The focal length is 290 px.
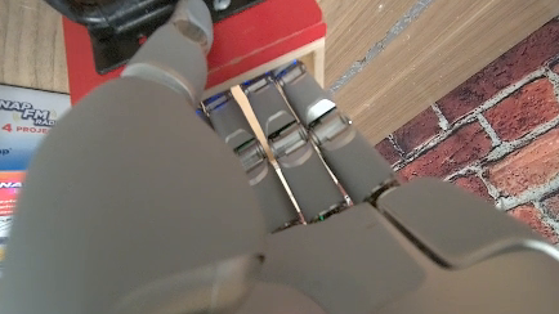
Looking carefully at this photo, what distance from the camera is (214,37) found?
4.96 inches

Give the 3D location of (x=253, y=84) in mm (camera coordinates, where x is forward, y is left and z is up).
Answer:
(129, 12, 30)

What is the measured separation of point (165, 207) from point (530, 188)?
54.0 centimetres

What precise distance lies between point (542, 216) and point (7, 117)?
24.01 inches

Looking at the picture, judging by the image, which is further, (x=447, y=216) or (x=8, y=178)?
(x=8, y=178)

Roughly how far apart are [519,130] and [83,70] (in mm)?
543

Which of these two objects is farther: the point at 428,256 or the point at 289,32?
the point at 289,32

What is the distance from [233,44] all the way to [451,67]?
16.73 inches

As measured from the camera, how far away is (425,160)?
532mm

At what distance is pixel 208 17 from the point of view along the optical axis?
0.117 m

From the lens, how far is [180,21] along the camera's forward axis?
10.5cm

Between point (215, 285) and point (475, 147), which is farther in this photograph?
point (475, 147)

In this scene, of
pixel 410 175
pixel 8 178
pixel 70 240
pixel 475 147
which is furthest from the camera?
pixel 410 175

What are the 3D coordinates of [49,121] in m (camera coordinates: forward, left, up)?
(0.205, 0.171, 0.024)

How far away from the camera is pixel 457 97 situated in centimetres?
50.0

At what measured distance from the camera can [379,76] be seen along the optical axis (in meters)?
0.379

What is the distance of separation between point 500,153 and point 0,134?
1.934 feet

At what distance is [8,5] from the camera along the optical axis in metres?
0.159

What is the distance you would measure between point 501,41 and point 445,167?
191mm

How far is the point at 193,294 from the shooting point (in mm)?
43

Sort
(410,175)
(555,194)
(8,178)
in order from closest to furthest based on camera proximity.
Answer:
(8,178) < (555,194) < (410,175)

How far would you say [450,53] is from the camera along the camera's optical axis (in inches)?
15.82

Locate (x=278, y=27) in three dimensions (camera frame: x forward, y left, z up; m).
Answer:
(0.125, 0.001, 0.052)
